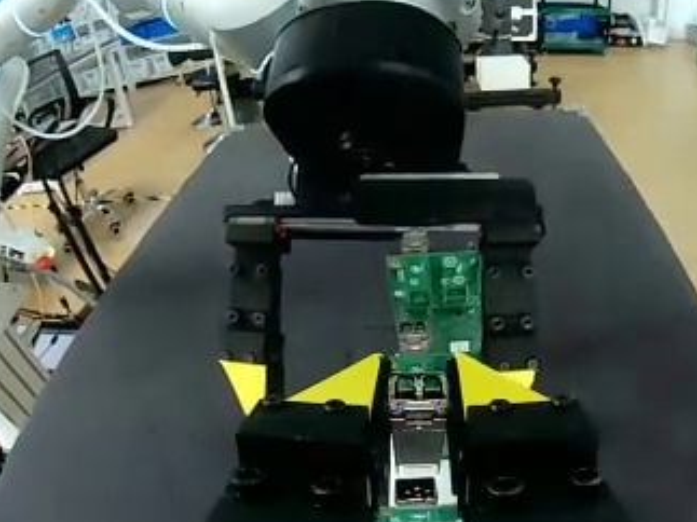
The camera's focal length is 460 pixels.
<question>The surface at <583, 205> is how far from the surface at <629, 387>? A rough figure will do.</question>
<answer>266mm</answer>
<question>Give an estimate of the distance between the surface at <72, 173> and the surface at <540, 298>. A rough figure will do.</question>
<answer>2759mm</answer>
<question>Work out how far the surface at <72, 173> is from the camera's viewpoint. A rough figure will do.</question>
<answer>2367mm</answer>
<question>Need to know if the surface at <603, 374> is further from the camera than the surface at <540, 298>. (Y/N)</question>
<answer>N</answer>
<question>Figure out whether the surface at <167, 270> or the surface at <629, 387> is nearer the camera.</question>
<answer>the surface at <629, 387></answer>
